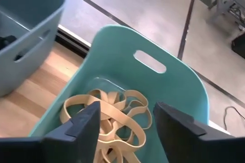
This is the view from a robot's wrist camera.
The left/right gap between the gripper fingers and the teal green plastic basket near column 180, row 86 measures four inches right.
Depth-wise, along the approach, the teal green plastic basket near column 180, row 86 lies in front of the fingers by five inches.
